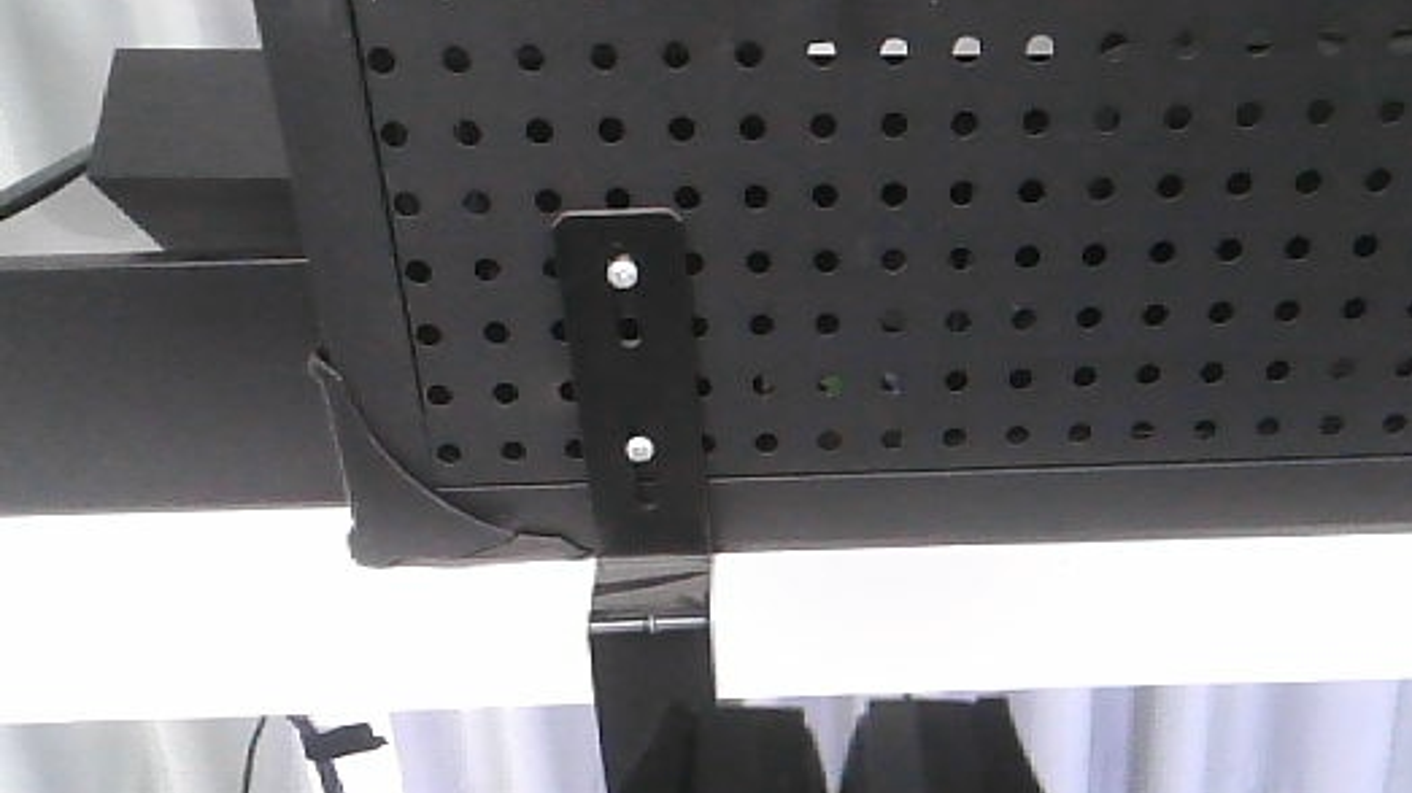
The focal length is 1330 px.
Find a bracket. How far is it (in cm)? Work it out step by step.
Position in the image: (622, 257)
Edge pixels: (591, 503), (707, 492)
Apparent span = sqrt((707 - 591)^2 + (503 - 492)^2) = 117 px
Physical span: about 3.0 cm
Depth = focal length * physical span / apparent span = 1330 * 3.0 / 117 = 34.1 cm
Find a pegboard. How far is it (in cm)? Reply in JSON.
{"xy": [1075, 168], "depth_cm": 31.7}
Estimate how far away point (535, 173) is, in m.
0.31
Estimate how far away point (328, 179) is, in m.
0.31
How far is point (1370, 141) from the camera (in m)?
0.32
